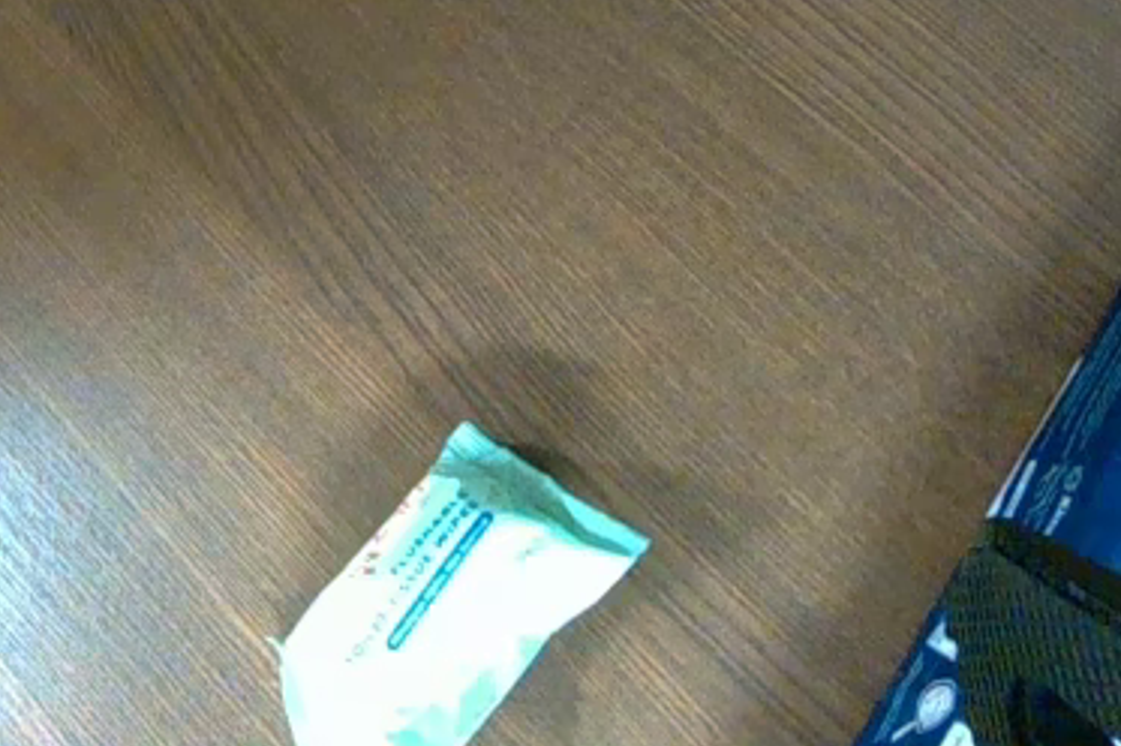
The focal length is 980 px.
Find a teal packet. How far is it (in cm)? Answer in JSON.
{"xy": [494, 557], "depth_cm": 28.8}
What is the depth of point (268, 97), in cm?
37.7
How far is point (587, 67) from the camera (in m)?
0.365
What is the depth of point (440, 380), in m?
0.347
